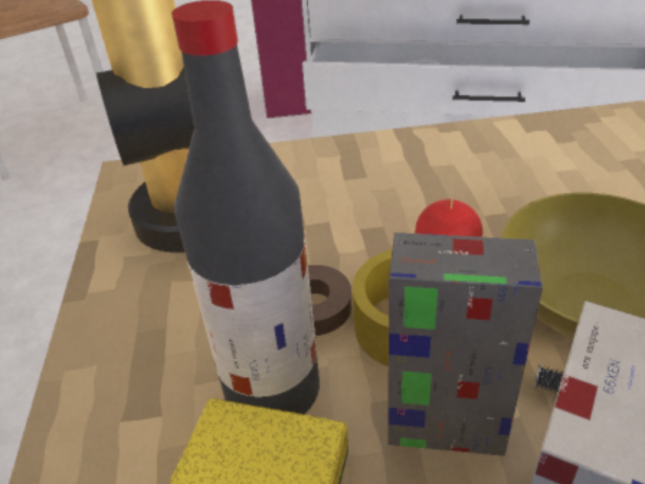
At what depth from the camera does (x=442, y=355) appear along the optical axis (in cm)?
37.2

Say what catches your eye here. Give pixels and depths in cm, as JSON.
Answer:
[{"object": "box", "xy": [458, 339], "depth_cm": 36.1}, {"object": "bowl", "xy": [618, 261], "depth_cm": 55.8}, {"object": "sponge", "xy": [264, 467], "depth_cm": 40.5}]

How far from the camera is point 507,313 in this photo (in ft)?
1.116

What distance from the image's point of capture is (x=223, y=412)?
1.440 ft

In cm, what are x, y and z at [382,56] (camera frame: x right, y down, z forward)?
(15.5, -47.8, 155.0)

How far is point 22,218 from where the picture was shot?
1838 millimetres

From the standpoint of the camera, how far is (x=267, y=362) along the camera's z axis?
0.414m

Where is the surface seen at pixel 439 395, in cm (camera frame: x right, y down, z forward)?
(7.7, 10.0, 39.8)

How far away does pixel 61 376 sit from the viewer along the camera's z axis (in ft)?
1.689

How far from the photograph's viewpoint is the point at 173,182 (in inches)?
23.36

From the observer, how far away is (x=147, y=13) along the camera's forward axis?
509 mm
